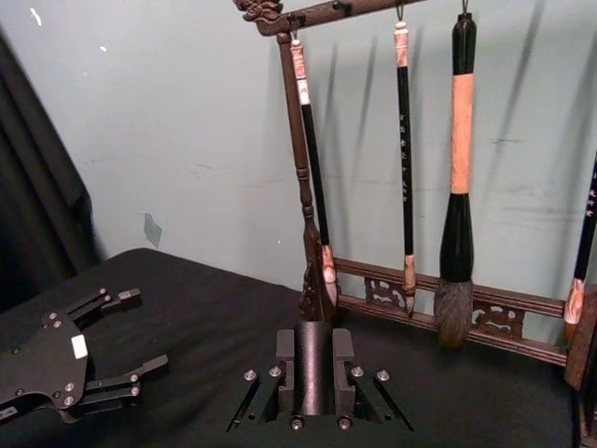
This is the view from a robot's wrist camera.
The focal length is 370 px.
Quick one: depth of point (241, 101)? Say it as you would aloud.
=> Forty-six centimetres
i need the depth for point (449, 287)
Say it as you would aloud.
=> Twenty-nine centimetres
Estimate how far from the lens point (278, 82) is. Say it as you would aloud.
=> Forty-two centimetres
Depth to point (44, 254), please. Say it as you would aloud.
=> Eighty-six centimetres
